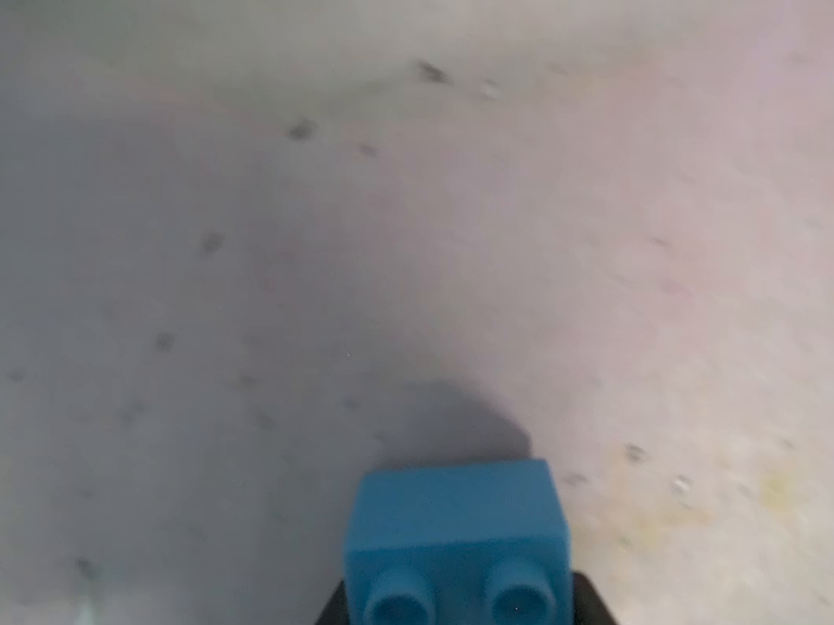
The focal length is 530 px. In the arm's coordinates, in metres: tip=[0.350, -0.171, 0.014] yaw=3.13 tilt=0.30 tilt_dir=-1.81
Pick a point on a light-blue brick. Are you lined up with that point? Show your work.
Light-blue brick: pixel (460, 551)
Where the gripper would land: (463, 581)
Gap right in the image ≈ -0.001 m
Gap up in the image ≈ 0.019 m
Image right, in the arm's axes = (cos(yaw), sin(yaw)) = (cos(3.13), sin(3.13)) = (-1.000, 0.012)
Image up, in the arm's axes = (-sin(yaw), cos(yaw)) = (-0.012, -1.000)
Move = gap right · image right + gap up · image up = -0.001 · (-1.000, 0.012) + 0.019 · (-0.012, -1.000) = (0.001, -0.019) m
Goal = tip + move = (0.350, -0.171) + (0.001, -0.019) = (0.351, -0.190) m
Distance to move = √(0.001² + (-0.019)²) = 0.019 m
Lined up (within 0.02 m)? 0.019 < 0.02, so yes
